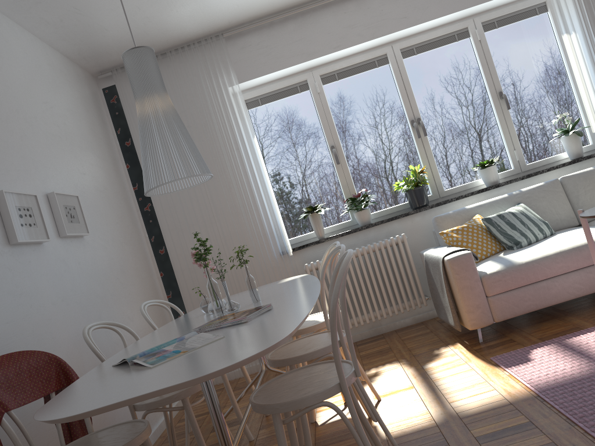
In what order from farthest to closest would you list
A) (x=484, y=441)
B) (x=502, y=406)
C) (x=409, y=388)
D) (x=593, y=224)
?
(x=593, y=224) → (x=409, y=388) → (x=502, y=406) → (x=484, y=441)

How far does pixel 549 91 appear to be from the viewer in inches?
183

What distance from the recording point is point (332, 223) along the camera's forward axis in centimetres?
473

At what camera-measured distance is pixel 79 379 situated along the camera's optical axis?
180 cm

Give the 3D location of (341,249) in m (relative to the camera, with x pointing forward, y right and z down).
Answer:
(2.40, 0.20, 0.08)

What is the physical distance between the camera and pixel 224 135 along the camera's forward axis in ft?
14.5

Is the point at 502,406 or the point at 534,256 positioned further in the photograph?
the point at 534,256

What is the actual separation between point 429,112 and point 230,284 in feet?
7.75

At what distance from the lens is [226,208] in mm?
4433

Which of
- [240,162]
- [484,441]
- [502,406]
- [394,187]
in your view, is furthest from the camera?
[394,187]

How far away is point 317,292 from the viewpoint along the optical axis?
2156 millimetres

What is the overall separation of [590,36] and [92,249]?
14.1ft

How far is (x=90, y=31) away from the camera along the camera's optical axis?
3770 millimetres

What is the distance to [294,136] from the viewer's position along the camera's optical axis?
4.74m

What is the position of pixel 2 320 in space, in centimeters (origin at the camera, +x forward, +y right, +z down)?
(232, -133, 40)

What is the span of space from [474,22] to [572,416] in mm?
3712

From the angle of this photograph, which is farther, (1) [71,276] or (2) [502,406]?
(1) [71,276]

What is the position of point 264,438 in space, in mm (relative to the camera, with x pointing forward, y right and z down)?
(2881, -184, 1154)

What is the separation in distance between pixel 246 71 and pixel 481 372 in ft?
10.2

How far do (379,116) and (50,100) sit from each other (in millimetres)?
2712

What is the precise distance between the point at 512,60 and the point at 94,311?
13.4ft

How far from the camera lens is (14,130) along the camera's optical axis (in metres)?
2.94

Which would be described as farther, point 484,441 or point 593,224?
point 593,224
